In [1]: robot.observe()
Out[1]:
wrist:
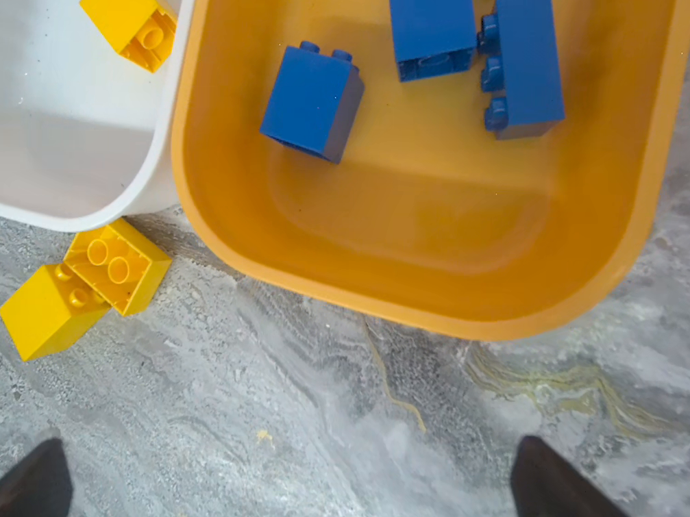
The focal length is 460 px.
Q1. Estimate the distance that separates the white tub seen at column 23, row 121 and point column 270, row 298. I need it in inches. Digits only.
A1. 7.4

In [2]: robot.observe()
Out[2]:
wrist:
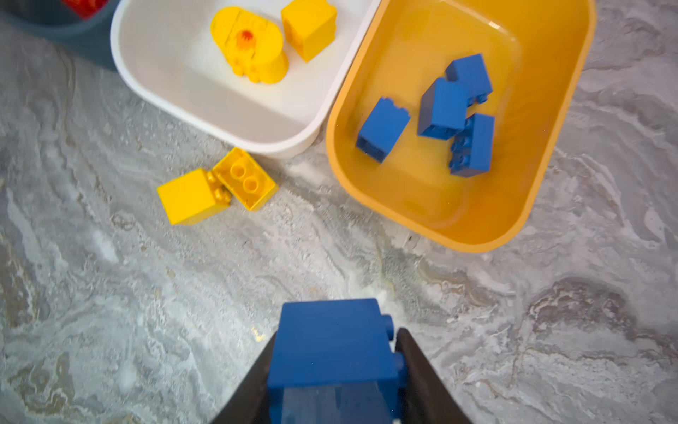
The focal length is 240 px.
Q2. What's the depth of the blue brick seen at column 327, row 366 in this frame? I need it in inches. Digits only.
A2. 2.9

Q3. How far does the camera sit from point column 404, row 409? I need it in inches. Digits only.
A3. 3.1

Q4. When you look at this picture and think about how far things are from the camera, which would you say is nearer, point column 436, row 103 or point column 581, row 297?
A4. point column 436, row 103

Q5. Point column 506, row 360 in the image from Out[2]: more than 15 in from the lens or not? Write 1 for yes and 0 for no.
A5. 0

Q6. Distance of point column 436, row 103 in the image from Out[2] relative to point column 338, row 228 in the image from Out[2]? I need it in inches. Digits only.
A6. 5.4

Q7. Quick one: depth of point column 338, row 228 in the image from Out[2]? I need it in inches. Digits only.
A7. 9.2

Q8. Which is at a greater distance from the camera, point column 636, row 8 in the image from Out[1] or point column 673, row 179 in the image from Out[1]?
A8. point column 673, row 179 in the image from Out[1]

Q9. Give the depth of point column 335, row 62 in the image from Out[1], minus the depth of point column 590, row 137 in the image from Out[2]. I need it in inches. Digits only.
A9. -2.6

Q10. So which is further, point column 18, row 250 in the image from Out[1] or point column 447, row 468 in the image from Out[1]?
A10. point column 18, row 250 in the image from Out[1]

